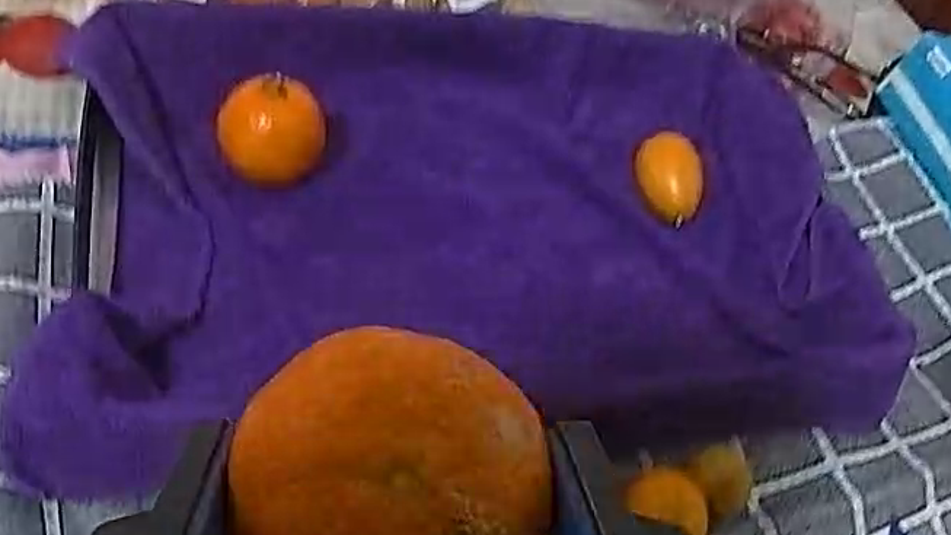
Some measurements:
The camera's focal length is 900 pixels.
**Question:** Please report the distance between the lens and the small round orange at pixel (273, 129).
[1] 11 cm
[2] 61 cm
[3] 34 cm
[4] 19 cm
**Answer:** 3

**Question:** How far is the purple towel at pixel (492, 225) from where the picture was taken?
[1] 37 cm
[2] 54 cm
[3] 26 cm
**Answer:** 1

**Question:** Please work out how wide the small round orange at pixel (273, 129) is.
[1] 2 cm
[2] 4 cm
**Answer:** 2

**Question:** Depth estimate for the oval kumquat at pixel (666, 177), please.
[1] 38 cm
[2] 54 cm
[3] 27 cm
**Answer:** 1

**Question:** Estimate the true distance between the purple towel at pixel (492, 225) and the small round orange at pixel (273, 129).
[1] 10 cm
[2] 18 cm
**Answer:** 1

